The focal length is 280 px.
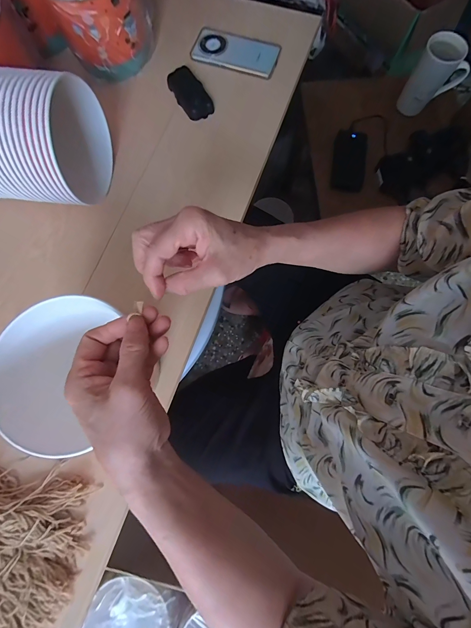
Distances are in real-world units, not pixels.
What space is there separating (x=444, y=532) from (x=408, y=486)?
3.0 cm

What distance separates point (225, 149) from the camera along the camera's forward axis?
0.512 metres

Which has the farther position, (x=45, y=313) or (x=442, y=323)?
(x=45, y=313)

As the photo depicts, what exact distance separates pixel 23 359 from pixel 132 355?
152 millimetres

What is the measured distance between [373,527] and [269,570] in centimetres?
10.4

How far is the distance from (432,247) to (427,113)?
0.694 m

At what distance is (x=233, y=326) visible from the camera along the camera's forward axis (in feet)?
3.603

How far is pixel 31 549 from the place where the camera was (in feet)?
1.219

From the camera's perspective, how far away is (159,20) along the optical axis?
531 mm

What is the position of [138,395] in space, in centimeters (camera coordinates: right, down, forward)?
(-7.4, 6.2, 21.7)

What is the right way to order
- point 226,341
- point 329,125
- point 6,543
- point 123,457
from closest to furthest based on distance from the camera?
point 123,457, point 6,543, point 329,125, point 226,341

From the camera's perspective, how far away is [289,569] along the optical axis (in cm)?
29.4

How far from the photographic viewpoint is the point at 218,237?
25.0 cm

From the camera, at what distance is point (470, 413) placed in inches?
8.42

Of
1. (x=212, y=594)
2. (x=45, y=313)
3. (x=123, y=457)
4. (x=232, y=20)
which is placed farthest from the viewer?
(x=232, y=20)

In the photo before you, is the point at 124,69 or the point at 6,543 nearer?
the point at 6,543

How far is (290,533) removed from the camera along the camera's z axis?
1.339 ft

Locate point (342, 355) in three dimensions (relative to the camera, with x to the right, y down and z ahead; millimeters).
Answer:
(133, 51, 356)

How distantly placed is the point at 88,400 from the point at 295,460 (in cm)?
34.8

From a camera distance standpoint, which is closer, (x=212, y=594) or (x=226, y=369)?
(x=212, y=594)

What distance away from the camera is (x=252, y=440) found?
50.2 cm

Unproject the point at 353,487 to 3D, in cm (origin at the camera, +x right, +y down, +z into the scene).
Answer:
(11.0, 16.3, 27.2)

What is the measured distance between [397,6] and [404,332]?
1.436 m
